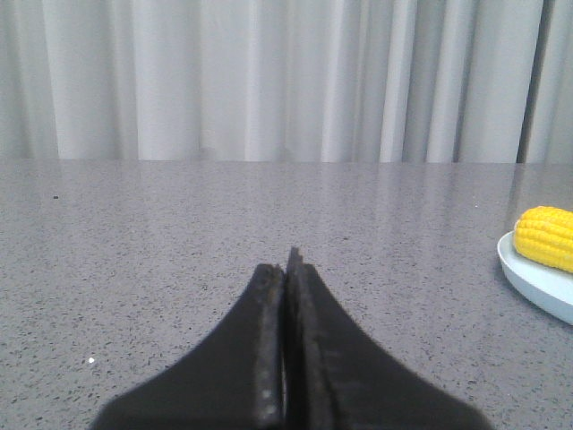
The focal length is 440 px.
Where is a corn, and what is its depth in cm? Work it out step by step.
Location: (543, 228)
Edges: (543, 206), (543, 263)
Size in pixels = 263 - 206 = 57 px
True size ~ 4.9 cm
Depth = focal length * true size / size in pixels = 440 * 4.9 / 57 = 37.8 cm
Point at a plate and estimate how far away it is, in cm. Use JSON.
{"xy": [532, 284], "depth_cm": 30.8}
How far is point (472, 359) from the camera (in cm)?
26.2
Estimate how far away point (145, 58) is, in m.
0.697
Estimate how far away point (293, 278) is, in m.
0.113
